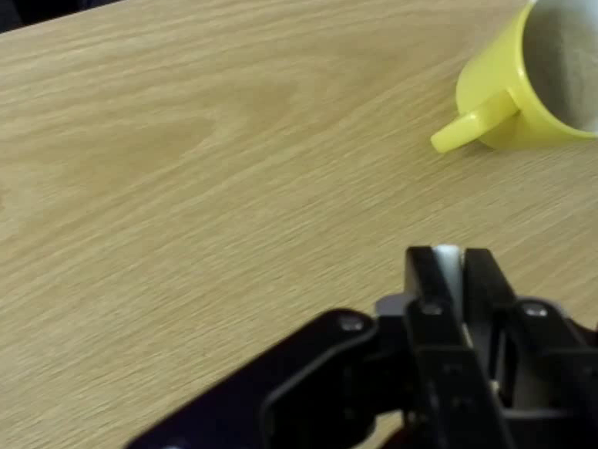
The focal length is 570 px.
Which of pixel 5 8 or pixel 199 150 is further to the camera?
pixel 5 8

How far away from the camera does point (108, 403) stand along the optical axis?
0.340m

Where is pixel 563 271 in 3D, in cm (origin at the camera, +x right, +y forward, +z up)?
(21.2, 43.6, -3.7)

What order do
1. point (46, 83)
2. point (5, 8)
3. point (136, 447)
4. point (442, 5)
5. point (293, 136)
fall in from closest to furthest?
point (136, 447) → point (46, 83) → point (293, 136) → point (442, 5) → point (5, 8)

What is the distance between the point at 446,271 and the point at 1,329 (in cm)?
27.3

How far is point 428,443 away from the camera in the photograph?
8.1 cm

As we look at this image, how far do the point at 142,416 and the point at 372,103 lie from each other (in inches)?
10.00

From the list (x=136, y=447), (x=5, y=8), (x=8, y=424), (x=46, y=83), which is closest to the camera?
(x=136, y=447)

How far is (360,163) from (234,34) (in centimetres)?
12.1

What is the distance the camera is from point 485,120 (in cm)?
32.8

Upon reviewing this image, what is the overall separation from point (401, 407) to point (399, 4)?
36.1 centimetres

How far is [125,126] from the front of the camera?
1.174 feet

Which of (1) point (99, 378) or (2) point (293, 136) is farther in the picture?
(2) point (293, 136)

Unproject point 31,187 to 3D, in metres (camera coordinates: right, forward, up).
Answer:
(-0.153, 0.341, 0.022)

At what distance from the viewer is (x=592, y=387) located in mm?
90

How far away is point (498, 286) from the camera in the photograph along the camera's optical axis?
0.139 meters

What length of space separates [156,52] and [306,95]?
100 millimetres

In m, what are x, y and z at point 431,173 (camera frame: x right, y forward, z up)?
(0.099, 0.412, 0.038)

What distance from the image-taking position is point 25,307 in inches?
13.18

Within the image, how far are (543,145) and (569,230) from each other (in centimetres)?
10.9

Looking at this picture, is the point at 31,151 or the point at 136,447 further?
the point at 31,151

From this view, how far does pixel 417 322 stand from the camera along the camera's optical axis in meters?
0.121

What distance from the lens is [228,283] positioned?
365 mm
